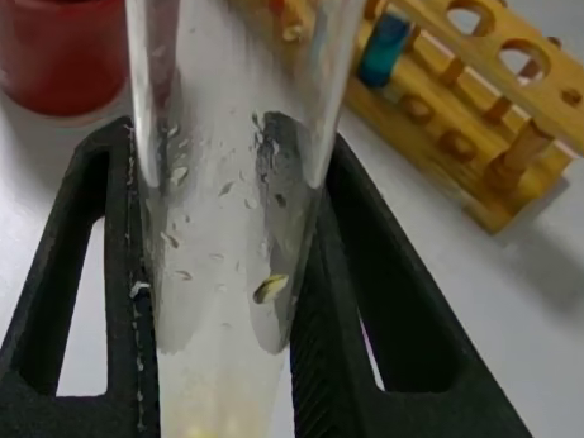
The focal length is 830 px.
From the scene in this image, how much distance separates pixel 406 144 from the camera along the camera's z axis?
43.7 cm

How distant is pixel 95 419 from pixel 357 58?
1.177 feet

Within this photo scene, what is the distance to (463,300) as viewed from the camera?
16.33 inches

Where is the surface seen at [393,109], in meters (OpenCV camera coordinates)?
(0.050, -0.057, 0.442)

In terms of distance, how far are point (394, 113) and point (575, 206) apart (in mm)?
106

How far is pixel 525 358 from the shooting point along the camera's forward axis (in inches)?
16.10

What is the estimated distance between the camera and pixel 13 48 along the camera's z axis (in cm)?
35.4

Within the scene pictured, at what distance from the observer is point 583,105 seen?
0.37 metres

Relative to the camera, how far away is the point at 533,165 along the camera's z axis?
1.455ft

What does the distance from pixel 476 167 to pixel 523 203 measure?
2.8cm

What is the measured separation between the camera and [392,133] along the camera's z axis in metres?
0.44

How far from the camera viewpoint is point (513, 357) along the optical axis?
0.41 m

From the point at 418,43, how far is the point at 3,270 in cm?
25.3

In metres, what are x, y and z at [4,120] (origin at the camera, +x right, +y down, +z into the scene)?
(-0.144, -0.049, 0.395)
